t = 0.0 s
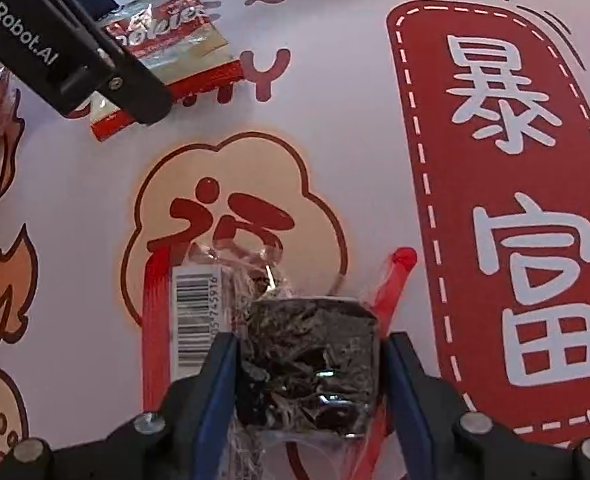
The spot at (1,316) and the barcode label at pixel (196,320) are 8.8 cm apart.
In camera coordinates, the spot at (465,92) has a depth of 16.1 cm.
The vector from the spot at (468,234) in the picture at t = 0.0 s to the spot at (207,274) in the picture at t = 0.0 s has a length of 9.1 cm.
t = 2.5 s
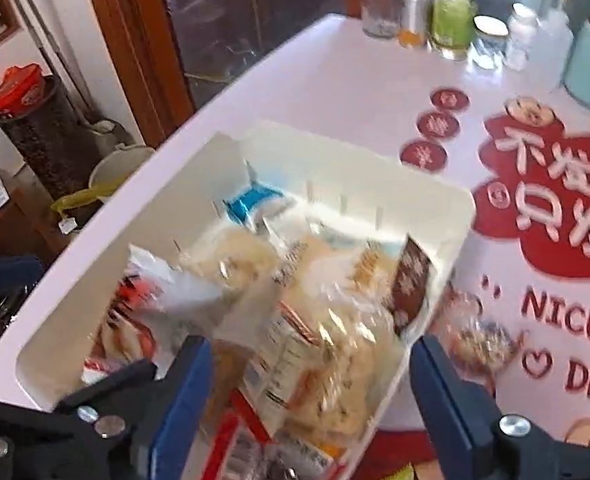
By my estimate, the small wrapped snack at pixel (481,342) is 29.1 cm from the camera.
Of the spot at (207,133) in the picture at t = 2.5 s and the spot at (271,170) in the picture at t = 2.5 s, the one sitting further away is the spot at (207,133) in the picture at t = 2.5 s.
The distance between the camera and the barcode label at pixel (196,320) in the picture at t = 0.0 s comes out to 13.4 cm.
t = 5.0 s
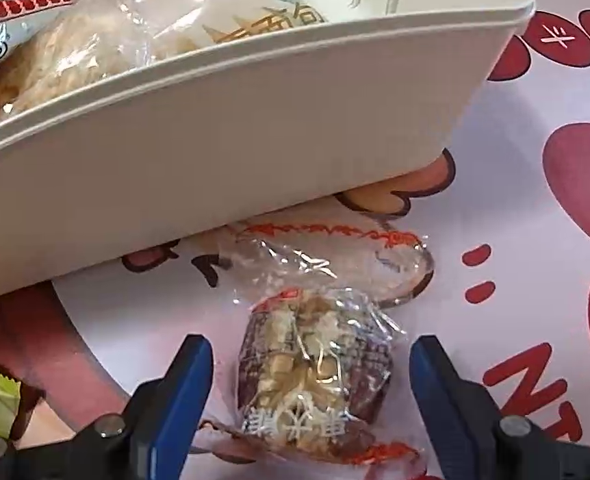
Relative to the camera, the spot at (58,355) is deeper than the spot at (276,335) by 3.0 cm.
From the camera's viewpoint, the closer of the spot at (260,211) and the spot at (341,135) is the spot at (341,135).
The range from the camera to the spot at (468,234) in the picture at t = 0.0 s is 13.8 cm.
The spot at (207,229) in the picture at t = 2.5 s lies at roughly 41.6 cm from the camera.
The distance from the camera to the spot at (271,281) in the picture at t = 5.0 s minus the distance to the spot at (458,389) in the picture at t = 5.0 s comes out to 6.4 cm.
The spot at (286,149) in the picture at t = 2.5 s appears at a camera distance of 39.3 cm.
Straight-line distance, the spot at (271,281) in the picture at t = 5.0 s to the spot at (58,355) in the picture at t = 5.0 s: 8.9 cm.
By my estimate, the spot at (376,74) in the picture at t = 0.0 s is 16.7 cm from the camera.
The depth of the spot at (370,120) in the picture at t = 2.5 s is 51.0 cm.
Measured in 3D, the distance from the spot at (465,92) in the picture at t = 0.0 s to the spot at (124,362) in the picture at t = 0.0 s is 17.0 cm.
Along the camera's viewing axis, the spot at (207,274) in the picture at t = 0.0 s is 13.9 cm out.
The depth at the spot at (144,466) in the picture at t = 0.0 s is 6.5 cm.
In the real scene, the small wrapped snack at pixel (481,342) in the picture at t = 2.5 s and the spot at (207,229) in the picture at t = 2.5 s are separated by 27.7 cm, point to point.
